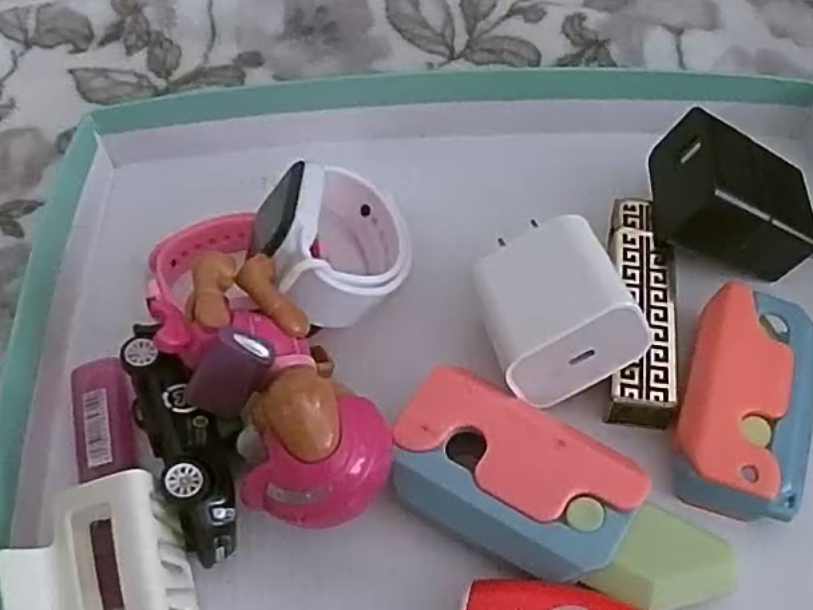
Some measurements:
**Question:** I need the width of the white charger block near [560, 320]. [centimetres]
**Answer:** 4.0cm

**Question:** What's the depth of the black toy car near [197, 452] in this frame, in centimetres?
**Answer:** 21.3cm

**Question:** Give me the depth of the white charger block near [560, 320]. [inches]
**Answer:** 8.8in

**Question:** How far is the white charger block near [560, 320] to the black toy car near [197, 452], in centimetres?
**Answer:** 10.5cm

